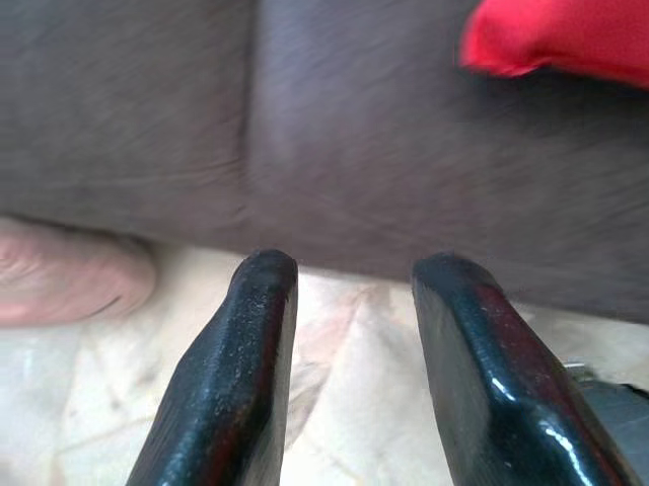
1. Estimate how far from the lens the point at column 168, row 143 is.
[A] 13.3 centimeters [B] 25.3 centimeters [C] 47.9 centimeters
B
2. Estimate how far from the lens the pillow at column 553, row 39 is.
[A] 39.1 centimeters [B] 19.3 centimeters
B
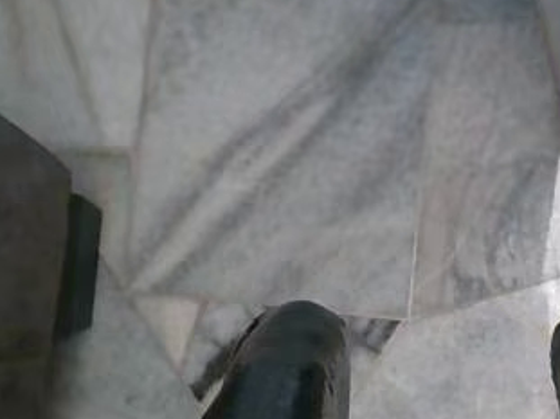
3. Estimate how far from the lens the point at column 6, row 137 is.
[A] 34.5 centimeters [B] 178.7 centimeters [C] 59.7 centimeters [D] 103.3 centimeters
C
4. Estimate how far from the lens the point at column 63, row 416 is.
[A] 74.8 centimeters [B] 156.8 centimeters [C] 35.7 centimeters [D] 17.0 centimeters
A
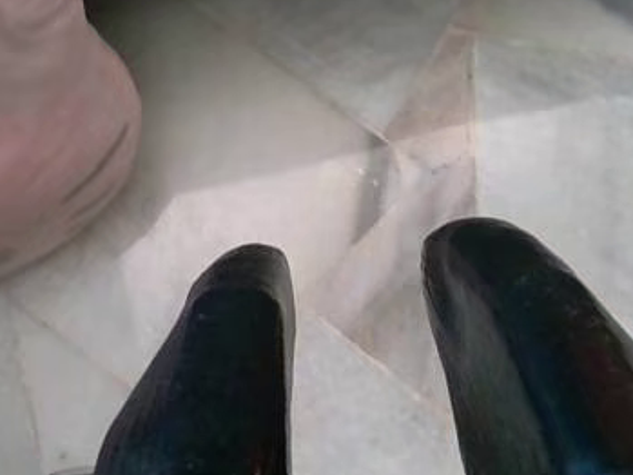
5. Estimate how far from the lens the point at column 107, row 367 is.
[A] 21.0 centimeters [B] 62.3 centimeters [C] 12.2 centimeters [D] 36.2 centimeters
B
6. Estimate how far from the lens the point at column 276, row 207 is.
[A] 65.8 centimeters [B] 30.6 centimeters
A
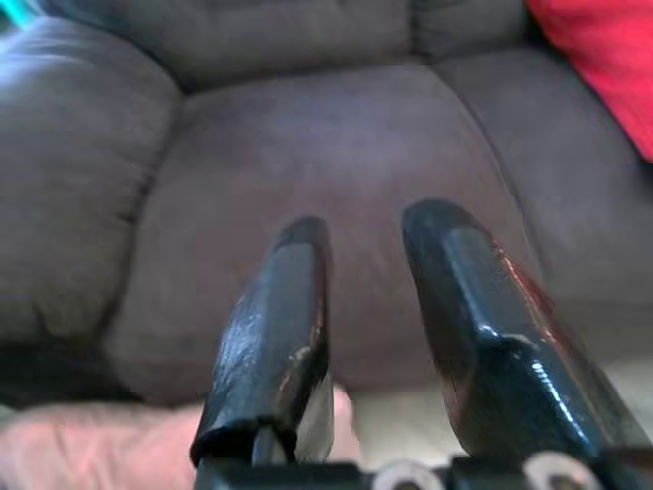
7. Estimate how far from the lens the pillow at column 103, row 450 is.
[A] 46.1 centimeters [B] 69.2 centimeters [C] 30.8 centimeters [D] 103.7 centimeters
A
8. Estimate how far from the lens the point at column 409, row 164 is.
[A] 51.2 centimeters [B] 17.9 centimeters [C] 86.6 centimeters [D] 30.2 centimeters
A
